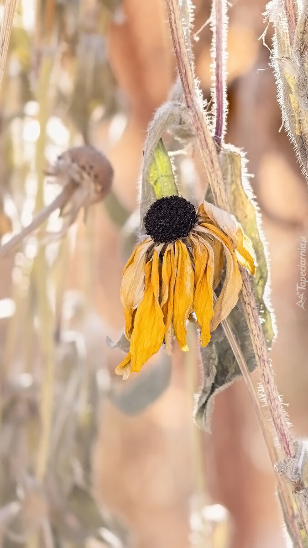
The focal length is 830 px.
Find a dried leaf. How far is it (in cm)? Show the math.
Pixel: (221, 364)
Edges: (198, 425), (241, 303)
Span in the image = √((241 − 198)² + (425 − 303)²) = 129 px
Real span ≈ 3.8 cm
Depth = focal length × real span / span in the image = 830 × 3.8 / 129 = 24.4 cm
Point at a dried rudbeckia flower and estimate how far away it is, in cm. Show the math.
Pixel: (180, 276)
Edges: (125, 376), (217, 208)
Span in the image = √((217 − 125)² + (376 − 208)²) = 192 px
Real span ≈ 5.1 cm
Depth = focal length × real span / span in the image = 830 × 5.1 / 192 = 22.0 cm
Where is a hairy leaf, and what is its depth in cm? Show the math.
Pixel: (218, 342)
Edges: (207, 429), (240, 153)
Span in the image = √((240 − 207)² + (429 − 153)²) = 278 px
Real span ≈ 8.2 cm
Depth = focal length × real span / span in the image = 830 × 8.2 / 278 = 24.5 cm
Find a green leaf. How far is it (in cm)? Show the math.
Pixel: (250, 228)
Edges: (231, 149), (270, 345)
Span in the image = √((270 − 231)² + (345 − 149)²) = 200 px
Real span ≈ 5.9 cm
Depth = focal length × real span / span in the image = 830 × 5.9 / 200 = 24.5 cm
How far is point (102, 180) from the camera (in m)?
0.310
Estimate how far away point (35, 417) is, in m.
0.400
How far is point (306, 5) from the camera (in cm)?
22.4
